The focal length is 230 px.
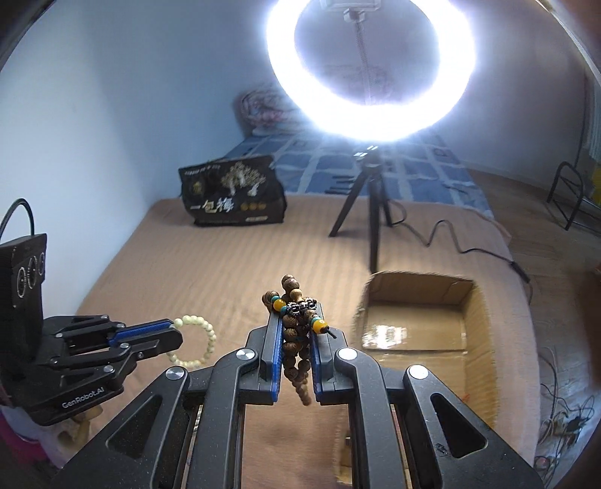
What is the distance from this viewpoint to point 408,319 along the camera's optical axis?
0.29m

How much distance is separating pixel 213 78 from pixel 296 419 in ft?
3.83

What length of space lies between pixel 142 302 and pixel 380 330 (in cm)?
44.1

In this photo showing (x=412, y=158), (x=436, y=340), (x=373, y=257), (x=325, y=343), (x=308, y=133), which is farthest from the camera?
(x=308, y=133)

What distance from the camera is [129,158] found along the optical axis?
0.52 m

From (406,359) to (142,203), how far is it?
30.61 inches

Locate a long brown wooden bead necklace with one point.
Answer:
(295, 331)

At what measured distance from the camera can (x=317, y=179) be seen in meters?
0.65

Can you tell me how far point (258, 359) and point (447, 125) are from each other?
169.1cm

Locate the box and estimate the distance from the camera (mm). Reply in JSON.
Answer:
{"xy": [477, 324], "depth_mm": 225}

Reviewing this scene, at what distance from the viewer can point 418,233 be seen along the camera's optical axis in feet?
1.38

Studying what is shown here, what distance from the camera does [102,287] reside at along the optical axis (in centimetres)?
43.5

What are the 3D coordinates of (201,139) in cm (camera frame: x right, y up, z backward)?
(-38.6, 45.2, -81.2)

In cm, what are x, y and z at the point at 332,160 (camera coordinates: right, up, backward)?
(12.5, 30.9, -74.6)

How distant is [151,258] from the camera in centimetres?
48.1

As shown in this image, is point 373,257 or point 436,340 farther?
point 373,257

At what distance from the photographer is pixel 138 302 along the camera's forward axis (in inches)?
15.43

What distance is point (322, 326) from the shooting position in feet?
0.29

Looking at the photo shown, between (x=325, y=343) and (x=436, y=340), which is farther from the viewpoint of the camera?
(x=436, y=340)
